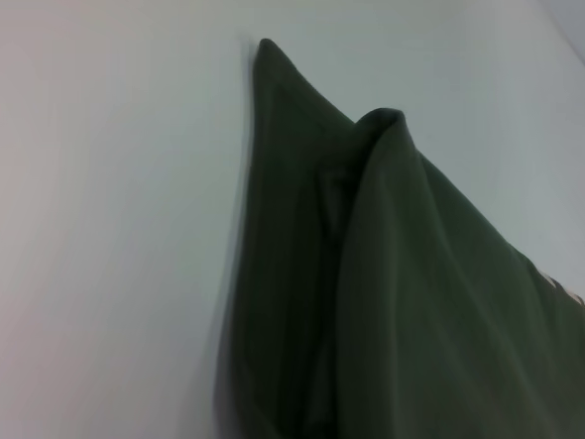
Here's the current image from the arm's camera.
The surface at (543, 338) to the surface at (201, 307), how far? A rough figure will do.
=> 27 cm
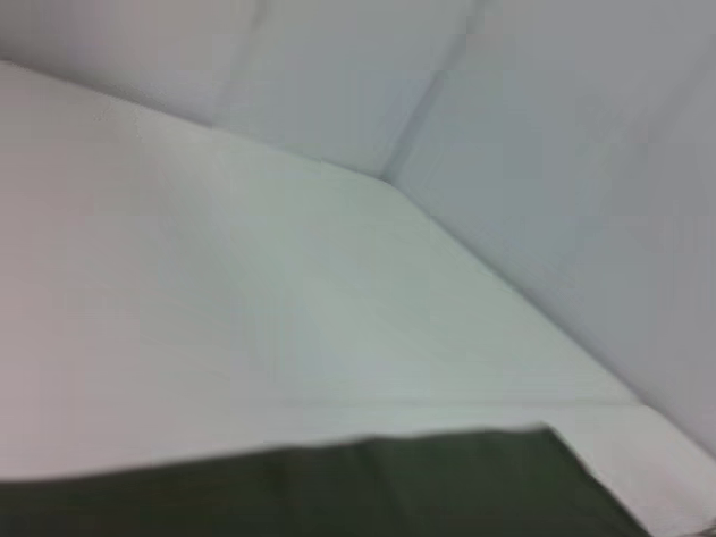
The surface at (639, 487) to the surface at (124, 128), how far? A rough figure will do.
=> 68 cm
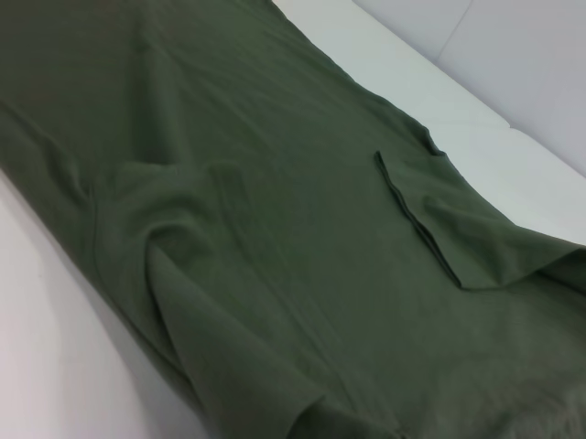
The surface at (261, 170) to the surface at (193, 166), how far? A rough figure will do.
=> 6 cm
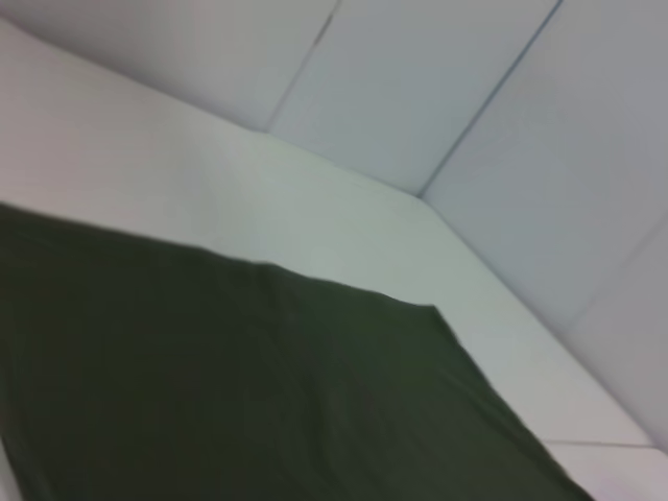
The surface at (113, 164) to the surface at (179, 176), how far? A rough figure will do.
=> 8 cm
